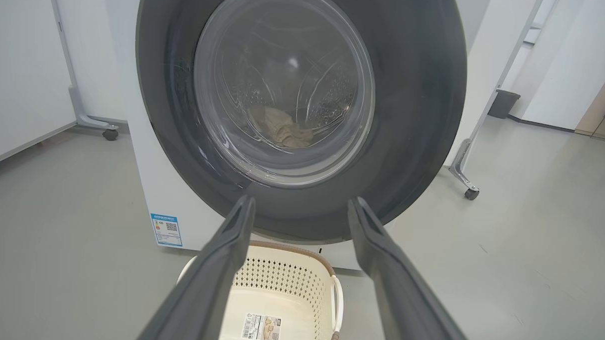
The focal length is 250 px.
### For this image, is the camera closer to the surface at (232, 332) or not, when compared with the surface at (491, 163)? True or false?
true

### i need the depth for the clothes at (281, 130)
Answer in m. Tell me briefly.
Roughly 0.49 m.

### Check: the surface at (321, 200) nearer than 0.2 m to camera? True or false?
false

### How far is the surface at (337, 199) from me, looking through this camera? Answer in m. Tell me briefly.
It's roughly 0.39 m from the lens.

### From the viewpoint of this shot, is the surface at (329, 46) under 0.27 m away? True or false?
false

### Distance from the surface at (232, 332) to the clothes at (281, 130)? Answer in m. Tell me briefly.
My estimate is 0.43 m.

